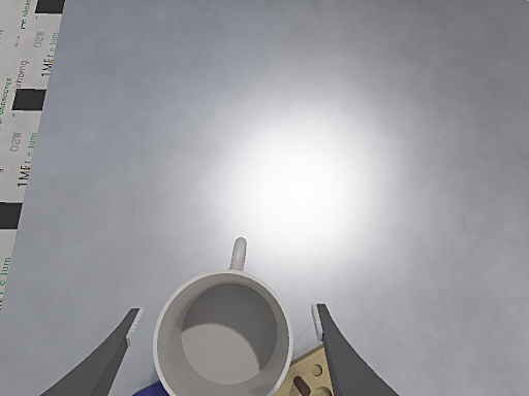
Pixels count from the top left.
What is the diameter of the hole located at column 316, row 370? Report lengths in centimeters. 1
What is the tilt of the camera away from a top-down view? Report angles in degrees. 18
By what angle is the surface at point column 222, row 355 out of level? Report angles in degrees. 0
